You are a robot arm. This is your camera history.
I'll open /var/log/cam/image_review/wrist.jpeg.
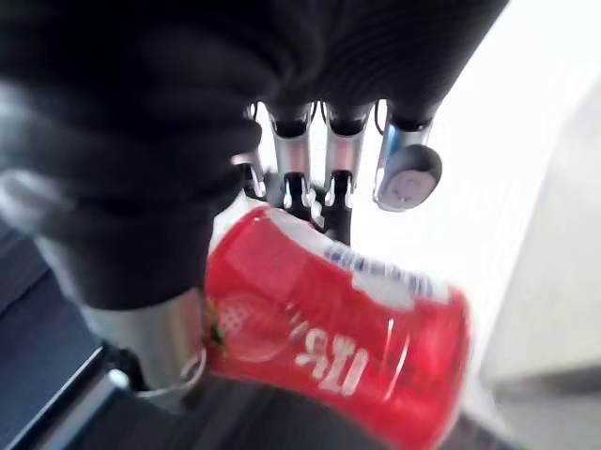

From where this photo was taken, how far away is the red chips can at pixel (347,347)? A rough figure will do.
About 9 centimeters
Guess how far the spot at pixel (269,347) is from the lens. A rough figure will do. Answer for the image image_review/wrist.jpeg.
About 9 centimeters
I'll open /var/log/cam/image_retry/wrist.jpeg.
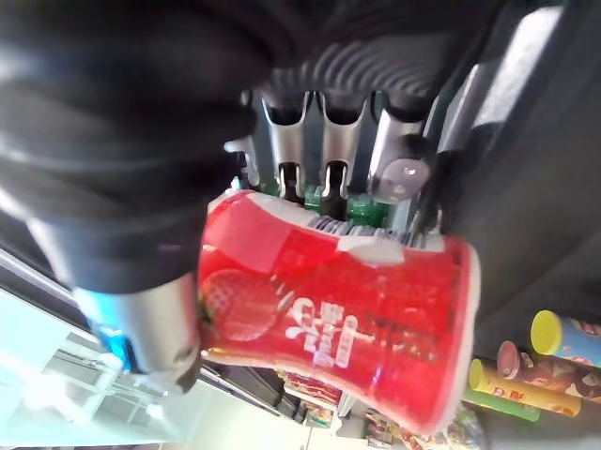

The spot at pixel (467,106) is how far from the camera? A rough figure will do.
About 11 centimeters
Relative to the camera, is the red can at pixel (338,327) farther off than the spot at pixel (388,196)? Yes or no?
No
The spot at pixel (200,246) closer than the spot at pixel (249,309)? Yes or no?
Yes
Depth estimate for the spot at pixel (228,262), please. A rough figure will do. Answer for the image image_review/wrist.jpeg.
About 9 centimeters
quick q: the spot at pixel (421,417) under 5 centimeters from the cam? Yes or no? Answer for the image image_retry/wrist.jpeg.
No
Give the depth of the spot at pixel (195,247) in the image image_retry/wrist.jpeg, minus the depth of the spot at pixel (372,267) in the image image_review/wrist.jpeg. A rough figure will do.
-3 centimeters
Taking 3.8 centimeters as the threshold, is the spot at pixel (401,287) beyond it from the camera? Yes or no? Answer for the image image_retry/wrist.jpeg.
Yes
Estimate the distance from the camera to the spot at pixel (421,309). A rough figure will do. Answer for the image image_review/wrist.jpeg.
About 9 centimeters
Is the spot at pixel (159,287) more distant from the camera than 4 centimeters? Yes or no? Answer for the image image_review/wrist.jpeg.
Yes
